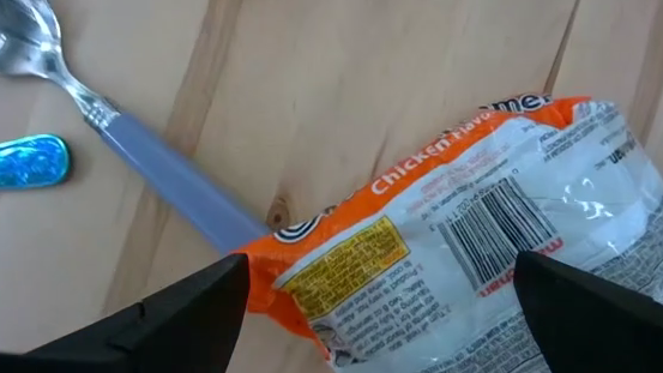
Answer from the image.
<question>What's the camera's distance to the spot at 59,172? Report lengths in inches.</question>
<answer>5.3 in</answer>
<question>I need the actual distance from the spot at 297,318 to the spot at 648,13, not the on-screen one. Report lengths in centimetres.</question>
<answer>17.7 cm</answer>
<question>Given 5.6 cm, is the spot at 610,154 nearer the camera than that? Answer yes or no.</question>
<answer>no</answer>
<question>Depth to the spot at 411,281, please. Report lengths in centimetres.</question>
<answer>10.0 cm</answer>
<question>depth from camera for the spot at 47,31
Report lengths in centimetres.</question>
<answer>13.3 cm</answer>
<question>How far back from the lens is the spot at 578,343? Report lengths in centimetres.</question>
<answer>7.8 cm</answer>
